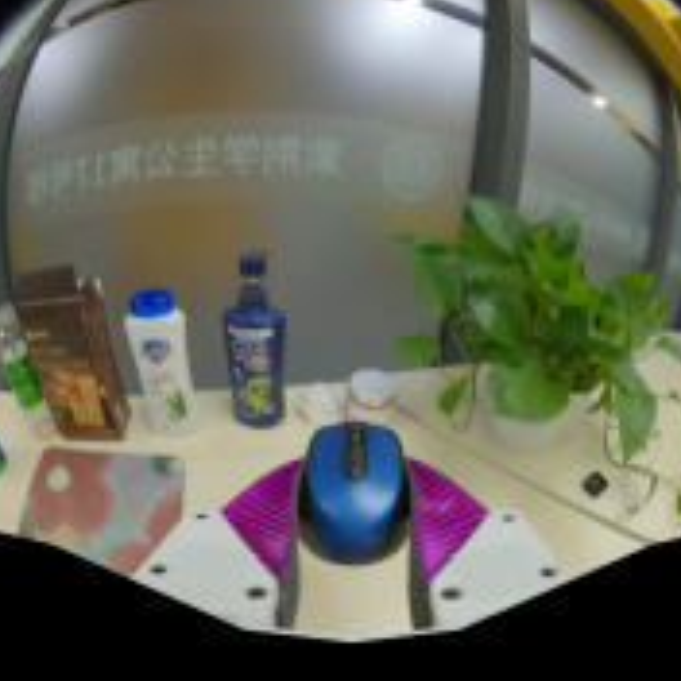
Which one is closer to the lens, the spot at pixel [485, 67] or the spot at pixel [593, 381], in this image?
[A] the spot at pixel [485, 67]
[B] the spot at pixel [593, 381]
[B]
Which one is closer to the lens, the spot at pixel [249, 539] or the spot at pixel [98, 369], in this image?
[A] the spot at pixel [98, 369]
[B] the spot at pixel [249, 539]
[B]
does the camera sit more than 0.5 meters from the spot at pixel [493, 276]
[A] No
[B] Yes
[A]
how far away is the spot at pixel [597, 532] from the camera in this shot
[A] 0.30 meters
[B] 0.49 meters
[A]
